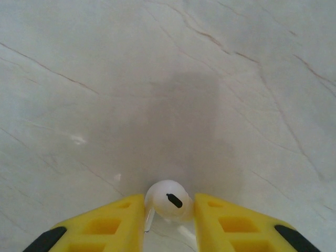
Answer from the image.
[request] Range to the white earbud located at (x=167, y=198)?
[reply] 87 millimeters
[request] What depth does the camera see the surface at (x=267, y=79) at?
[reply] 87 millimeters
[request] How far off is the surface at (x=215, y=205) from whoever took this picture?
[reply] 79 millimeters
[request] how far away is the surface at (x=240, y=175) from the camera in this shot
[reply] 94 millimeters
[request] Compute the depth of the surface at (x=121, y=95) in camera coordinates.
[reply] 93 millimeters
